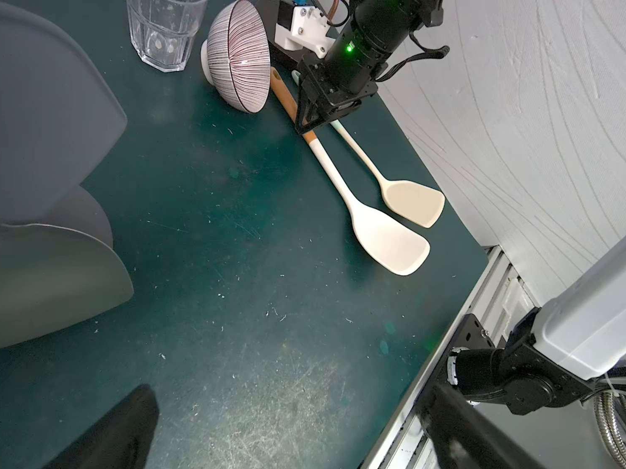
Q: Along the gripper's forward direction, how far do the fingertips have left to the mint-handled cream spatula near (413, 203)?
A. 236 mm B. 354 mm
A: B. 354 mm
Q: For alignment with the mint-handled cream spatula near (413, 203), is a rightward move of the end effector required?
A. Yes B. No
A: A. Yes
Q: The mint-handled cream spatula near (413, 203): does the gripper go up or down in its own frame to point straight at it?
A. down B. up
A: A. down
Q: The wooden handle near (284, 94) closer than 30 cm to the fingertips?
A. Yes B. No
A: B. No
